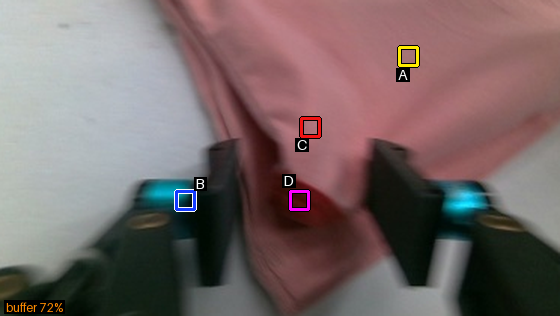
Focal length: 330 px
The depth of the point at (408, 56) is 16.7 cm.
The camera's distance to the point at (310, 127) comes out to 10.1 cm.
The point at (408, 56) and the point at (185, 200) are 14.1 cm apart.
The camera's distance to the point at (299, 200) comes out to 9.3 cm.
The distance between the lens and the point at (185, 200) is 7.4 cm.
